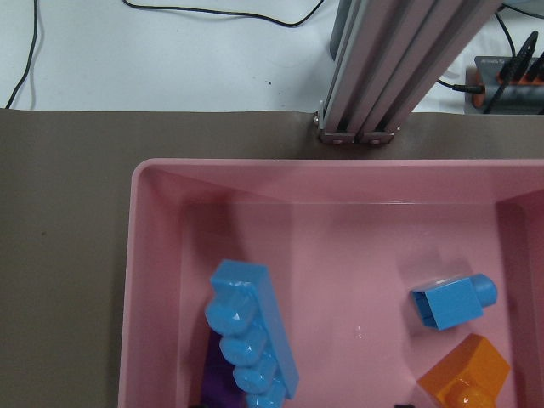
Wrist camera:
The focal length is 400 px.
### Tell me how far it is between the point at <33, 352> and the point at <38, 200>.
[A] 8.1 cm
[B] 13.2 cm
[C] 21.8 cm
[B] 13.2 cm

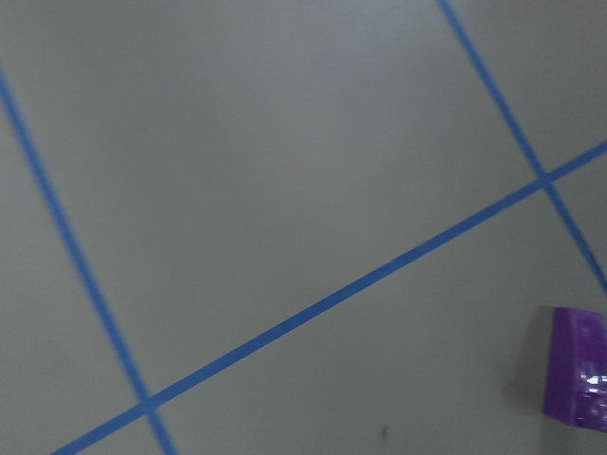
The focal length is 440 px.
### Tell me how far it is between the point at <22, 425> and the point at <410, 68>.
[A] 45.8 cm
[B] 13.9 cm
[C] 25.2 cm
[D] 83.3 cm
[A] 45.8 cm

